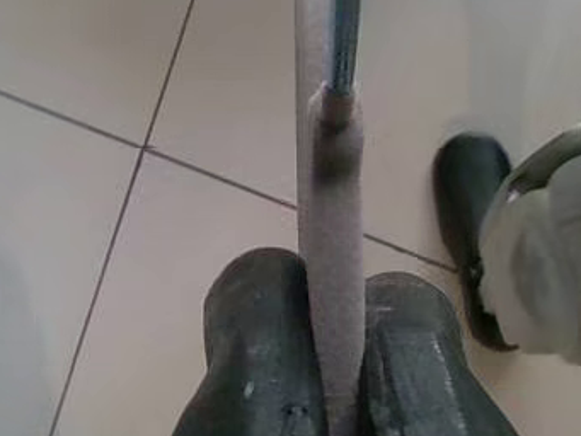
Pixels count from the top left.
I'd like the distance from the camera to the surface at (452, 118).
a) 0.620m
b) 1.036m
a) 0.620m

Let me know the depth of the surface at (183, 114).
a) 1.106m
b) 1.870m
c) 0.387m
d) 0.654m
d) 0.654m

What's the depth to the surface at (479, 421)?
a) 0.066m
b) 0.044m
a) 0.066m

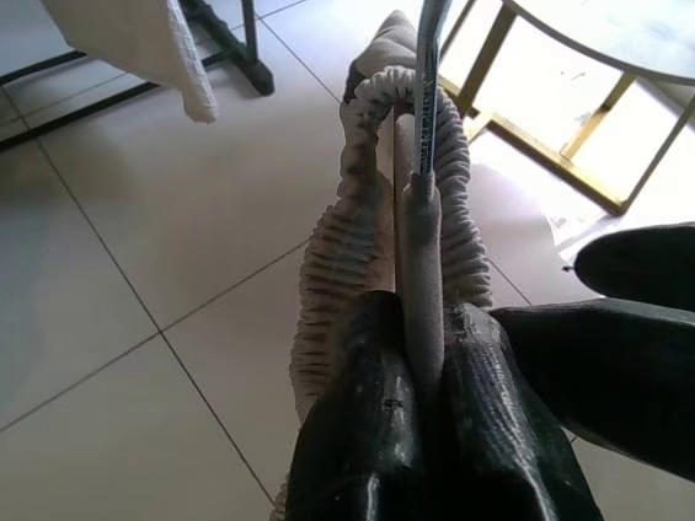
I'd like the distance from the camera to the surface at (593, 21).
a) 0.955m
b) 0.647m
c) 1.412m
b) 0.647m

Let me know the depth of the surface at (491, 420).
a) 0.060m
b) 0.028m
a) 0.060m

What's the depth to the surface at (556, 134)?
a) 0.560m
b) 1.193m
b) 1.193m

